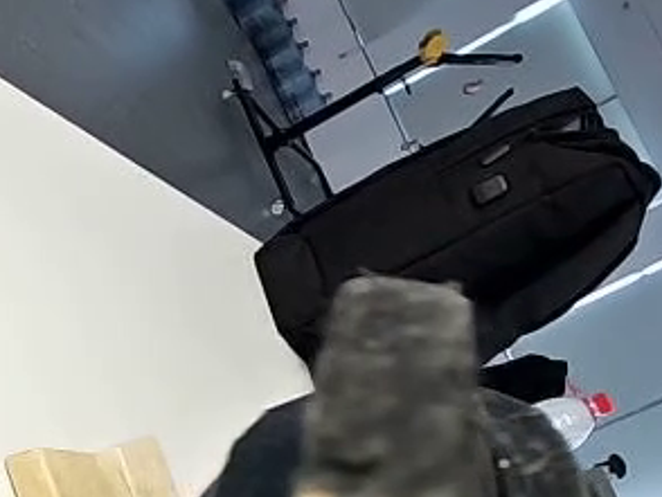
**What's the distance to pixel x=449, y=293 from the camera position? No need to be exact. Don't use digits.**
seventy-seven millimetres

**For this photo, is pixel x=68, y=259 or pixel x=181, y=201 closer to the camera?**
pixel x=68, y=259

**How far does pixel x=185, y=221 lie from the point of view of this shot? No need to be exact. Don't use digits.**
six hundred sixty-one millimetres

**What's the difference between how far pixel x=305, y=279 is and how far pixel x=23, y=257 is from the camera? No need to be exact. Don't use digits.**
three hundred ninety-two millimetres

